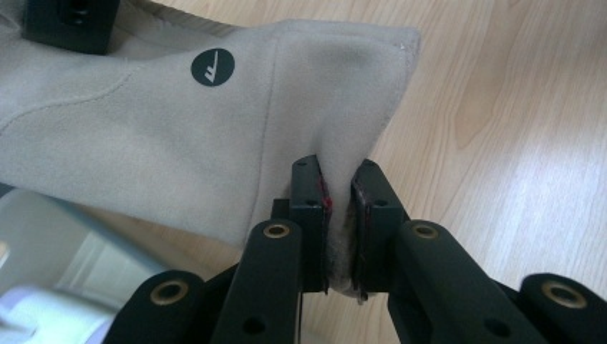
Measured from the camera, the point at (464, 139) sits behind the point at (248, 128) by 10.6 cm.
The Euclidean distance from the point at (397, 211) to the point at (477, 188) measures 16.5 cm.
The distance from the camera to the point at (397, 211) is 7.2 cm.
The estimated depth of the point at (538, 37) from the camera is 22.8 cm.
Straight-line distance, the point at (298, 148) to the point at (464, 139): 16.1 cm.
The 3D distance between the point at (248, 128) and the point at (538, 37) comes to 24.1 cm.
